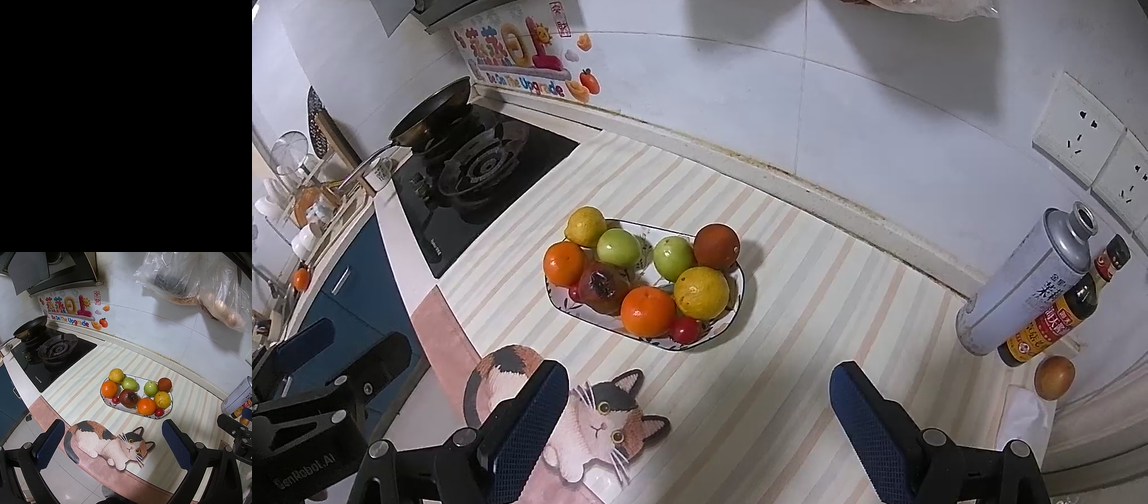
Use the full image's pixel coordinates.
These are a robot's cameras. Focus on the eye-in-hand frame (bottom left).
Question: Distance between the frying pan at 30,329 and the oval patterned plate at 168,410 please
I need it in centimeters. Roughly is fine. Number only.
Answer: 92

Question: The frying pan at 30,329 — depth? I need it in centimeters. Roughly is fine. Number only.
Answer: 61

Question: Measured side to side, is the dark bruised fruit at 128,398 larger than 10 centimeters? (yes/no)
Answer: no

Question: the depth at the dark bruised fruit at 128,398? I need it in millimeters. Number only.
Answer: 380

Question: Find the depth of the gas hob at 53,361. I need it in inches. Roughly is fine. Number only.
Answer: 23

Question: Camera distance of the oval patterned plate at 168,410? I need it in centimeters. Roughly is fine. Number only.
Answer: 39

